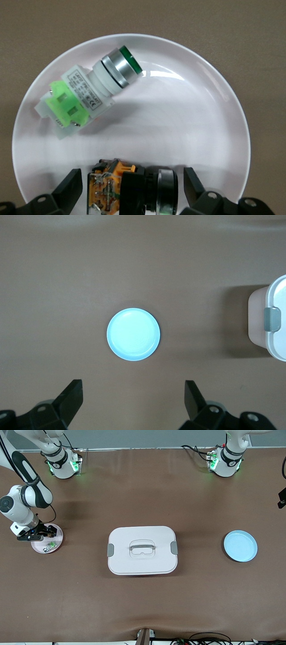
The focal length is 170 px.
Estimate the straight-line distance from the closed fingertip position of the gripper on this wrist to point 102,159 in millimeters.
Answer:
32

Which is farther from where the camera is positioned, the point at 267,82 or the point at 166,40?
the point at 267,82

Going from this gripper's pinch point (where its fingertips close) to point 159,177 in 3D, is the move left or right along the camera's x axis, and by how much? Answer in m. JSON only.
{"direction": "right", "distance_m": 0.023}

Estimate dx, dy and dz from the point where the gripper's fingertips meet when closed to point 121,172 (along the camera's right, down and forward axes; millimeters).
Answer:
(-7, -9, -29)

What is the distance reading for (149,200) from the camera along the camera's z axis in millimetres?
127

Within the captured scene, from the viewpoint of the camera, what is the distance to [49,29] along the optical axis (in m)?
0.142

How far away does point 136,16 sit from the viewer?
0.140 meters

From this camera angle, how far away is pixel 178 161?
148 mm

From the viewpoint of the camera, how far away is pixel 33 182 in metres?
0.143

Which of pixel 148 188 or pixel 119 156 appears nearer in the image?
pixel 148 188

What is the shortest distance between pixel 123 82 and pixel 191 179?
87 mm

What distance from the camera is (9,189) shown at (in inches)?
6.15

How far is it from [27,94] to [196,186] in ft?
0.458

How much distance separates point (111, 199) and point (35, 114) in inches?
3.51

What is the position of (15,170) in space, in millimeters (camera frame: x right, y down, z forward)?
(-102, 49, 136)

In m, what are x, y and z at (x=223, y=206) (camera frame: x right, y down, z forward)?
(0.045, 0.056, 0.097)

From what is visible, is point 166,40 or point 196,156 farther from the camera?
point 196,156

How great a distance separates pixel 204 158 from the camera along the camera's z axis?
0.146 metres

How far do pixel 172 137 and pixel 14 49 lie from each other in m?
0.152

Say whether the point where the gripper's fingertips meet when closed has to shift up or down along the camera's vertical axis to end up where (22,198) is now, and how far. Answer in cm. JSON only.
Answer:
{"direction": "down", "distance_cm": 2.3}

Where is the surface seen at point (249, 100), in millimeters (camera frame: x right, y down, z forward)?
(89, -7, 146)

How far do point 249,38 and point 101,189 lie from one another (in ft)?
0.548

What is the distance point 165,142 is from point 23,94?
0.423 ft

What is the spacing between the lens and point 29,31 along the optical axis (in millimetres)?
142

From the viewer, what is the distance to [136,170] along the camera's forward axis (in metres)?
0.142
